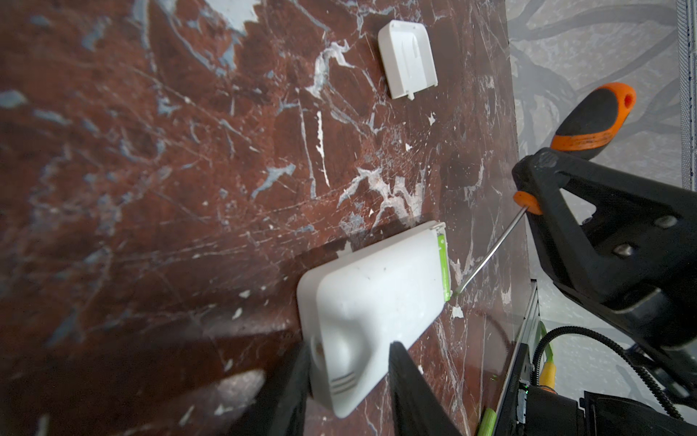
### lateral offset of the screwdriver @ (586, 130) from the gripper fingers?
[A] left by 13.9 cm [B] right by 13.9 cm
[B]

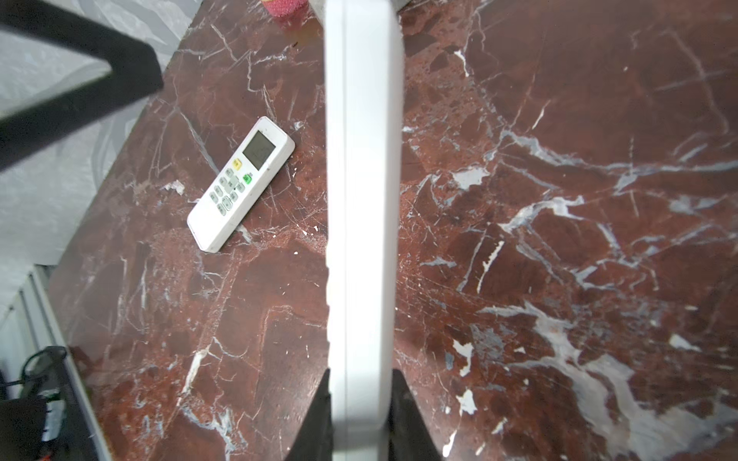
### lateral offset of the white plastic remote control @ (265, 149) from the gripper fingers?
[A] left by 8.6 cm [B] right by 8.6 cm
[A]

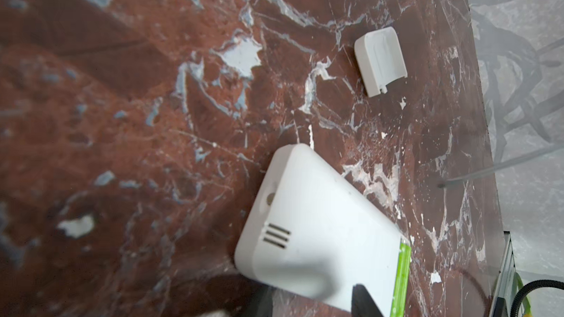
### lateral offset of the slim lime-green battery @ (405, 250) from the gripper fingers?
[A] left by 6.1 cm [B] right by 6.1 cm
[B]

